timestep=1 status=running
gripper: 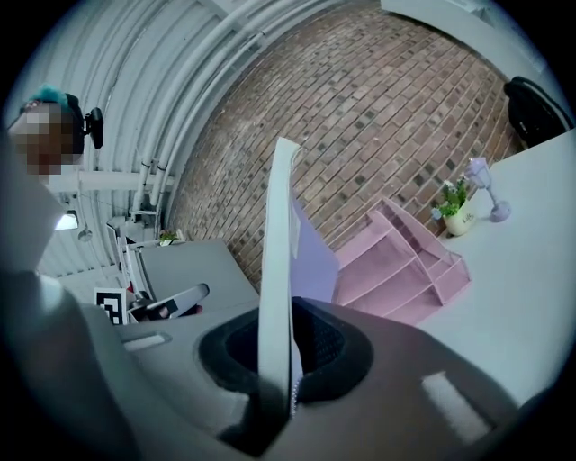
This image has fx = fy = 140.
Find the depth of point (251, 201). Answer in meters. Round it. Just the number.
0.78

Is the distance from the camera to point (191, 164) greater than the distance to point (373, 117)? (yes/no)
Yes

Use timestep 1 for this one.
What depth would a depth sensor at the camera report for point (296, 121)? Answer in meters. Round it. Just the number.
0.60

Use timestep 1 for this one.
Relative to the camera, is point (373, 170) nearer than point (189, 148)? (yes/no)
Yes

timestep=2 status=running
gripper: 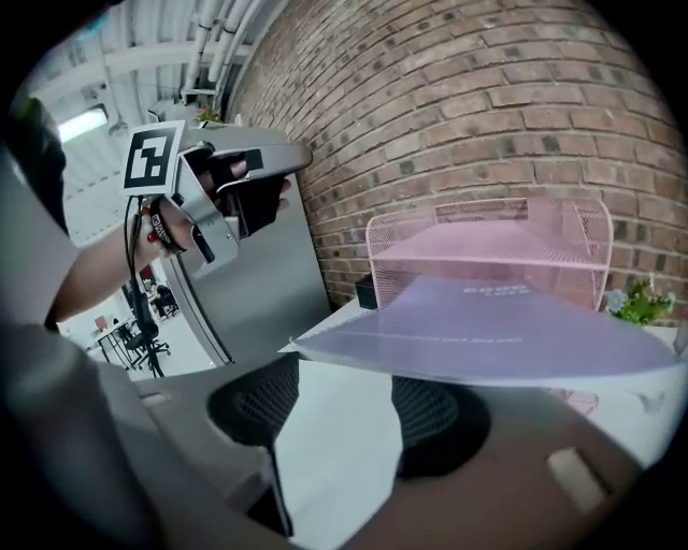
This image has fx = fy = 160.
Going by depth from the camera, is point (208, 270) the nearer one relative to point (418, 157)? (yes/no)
Yes

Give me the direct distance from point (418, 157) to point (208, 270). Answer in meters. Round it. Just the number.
0.50

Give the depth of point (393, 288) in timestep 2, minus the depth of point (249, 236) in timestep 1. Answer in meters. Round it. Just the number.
-0.60

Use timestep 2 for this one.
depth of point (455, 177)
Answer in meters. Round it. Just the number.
0.31

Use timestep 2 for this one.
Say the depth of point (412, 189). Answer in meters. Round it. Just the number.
0.40

